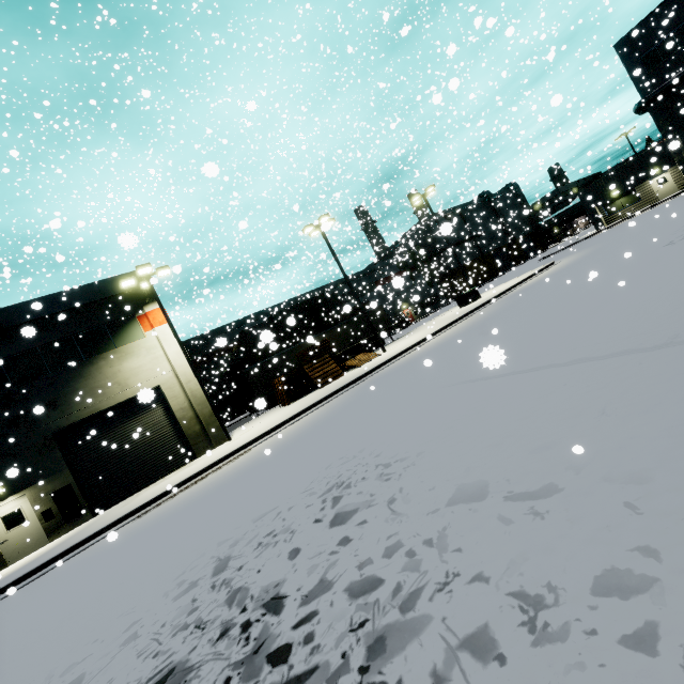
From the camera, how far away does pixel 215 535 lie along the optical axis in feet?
19.5

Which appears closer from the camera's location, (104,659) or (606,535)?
(606,535)

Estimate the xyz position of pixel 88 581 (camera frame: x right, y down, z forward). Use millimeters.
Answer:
(-5326, 5034, 7176)

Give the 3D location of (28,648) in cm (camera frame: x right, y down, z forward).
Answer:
(-490, 478, 534)

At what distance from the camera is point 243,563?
14.4ft

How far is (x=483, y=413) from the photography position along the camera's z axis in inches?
207

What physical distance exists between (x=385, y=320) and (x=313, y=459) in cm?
2757

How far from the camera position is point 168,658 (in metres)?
3.28

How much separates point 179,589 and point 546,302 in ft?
41.5

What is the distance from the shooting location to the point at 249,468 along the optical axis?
10047 mm

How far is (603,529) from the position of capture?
2.28m

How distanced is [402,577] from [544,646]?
1.18 meters

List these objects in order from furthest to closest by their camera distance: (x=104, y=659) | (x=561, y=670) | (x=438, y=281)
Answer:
(x=438, y=281) > (x=104, y=659) > (x=561, y=670)

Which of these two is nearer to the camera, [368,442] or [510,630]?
[510,630]

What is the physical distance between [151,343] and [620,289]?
20495mm

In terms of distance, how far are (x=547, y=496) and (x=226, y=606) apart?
3.41m

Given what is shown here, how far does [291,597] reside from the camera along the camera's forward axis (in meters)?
3.24

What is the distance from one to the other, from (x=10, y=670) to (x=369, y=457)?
593 cm

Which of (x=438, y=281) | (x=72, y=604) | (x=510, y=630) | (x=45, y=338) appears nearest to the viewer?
(x=510, y=630)

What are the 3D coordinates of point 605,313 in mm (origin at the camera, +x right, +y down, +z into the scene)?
(5449, -586, 7074)

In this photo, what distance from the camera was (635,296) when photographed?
7.17 meters

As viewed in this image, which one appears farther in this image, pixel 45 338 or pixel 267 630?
pixel 45 338

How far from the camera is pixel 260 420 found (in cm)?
2088
